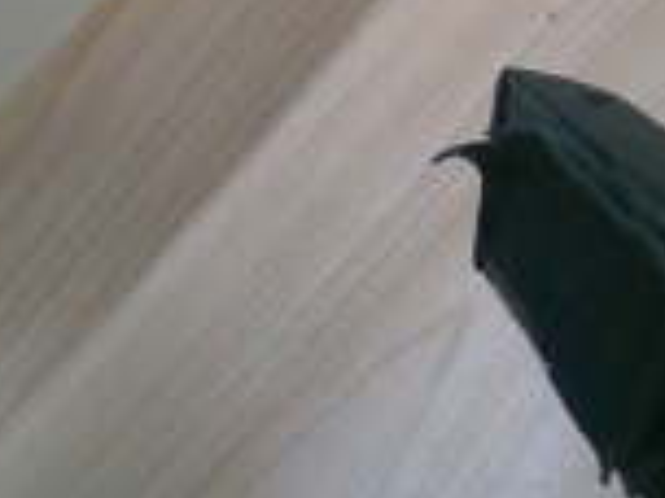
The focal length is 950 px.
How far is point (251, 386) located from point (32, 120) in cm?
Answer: 6.5 cm.
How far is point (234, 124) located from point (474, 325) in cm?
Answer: 5.8 cm.
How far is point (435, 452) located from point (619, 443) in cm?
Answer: 9.0 cm.
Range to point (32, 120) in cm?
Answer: 17.4 cm.
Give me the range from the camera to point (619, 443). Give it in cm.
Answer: 8.7 cm.
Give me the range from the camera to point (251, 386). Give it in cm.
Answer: 17.0 cm.
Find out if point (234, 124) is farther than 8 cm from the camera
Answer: Yes.
